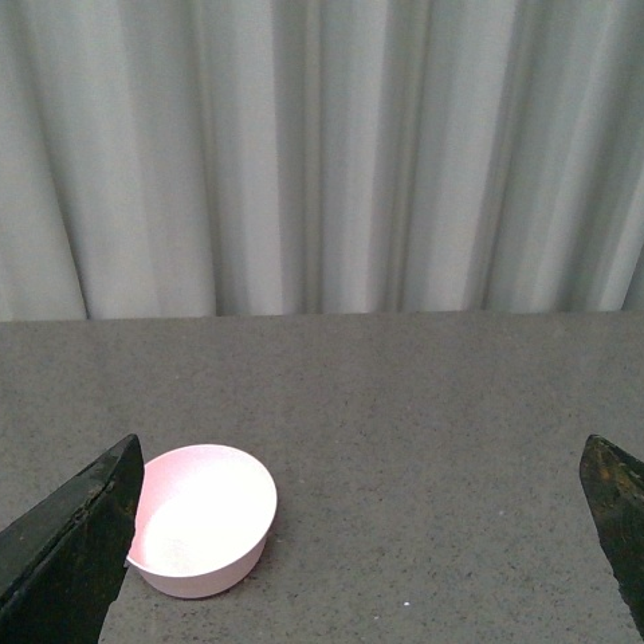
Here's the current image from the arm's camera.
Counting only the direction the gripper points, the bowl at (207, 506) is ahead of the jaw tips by 236 mm.
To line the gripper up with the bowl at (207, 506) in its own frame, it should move 93 mm to the left and 284 mm down.
